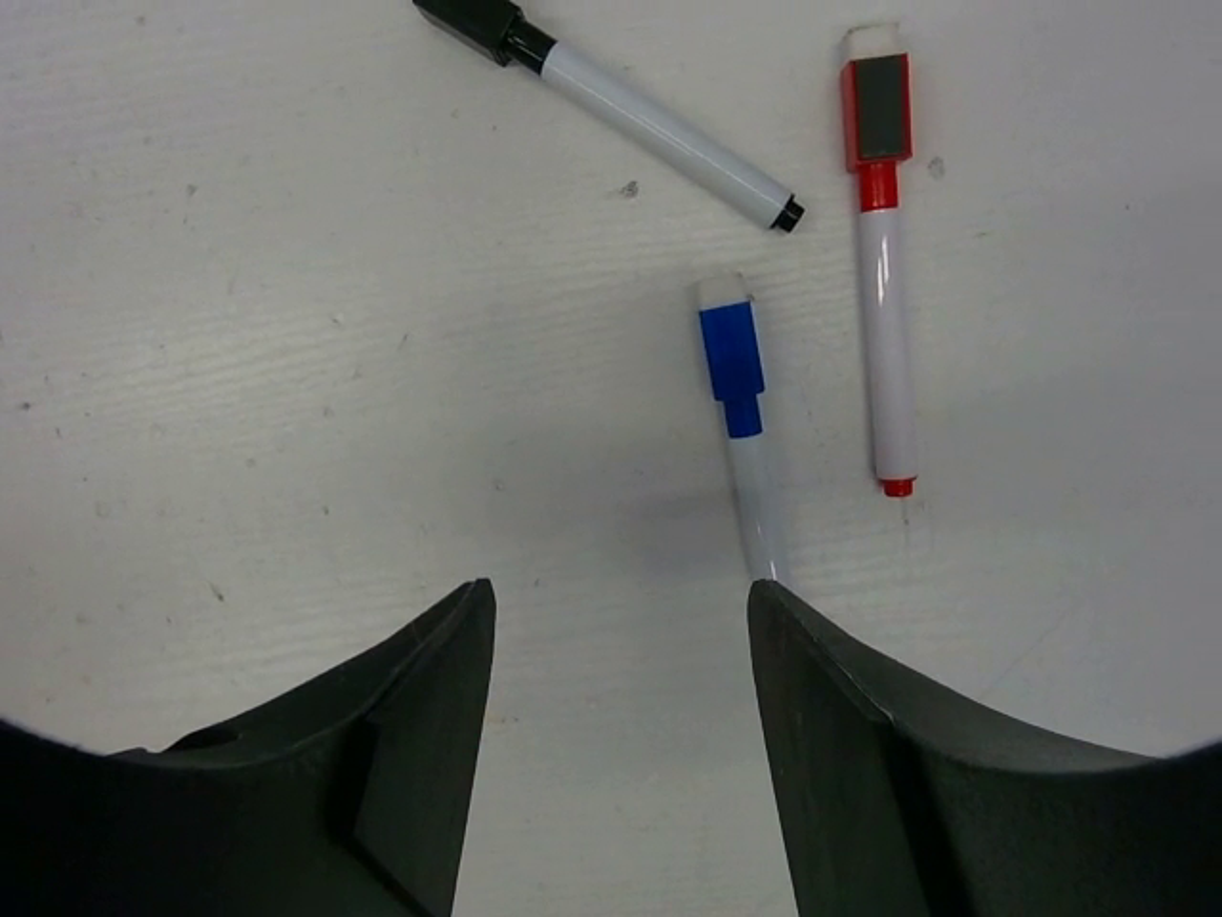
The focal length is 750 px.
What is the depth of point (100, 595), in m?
0.217
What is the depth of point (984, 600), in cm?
20.4
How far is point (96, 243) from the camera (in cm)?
19.8
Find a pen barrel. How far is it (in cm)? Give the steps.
Pixel: (757, 195)
Opposite edges: (549, 57), (786, 215)
Apparent span = √((786 − 549)² + (215 − 57)²) = 285 px
Physical span ≈ 6.7 cm
Distance from the camera = focal length × physical span ÷ apparent span = 750 × 6.7 ÷ 285 = 17.6 cm
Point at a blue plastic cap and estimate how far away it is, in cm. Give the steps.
Pixel: (728, 325)
Opposite edges: (724, 307), (747, 437)
Apparent span = √((747 − 724)² + (437 − 307)²) = 132 px
Physical span ≈ 3.3 cm
Distance from the camera = focal length × physical span ÷ apparent span = 750 × 3.3 ÷ 132 = 18.8 cm
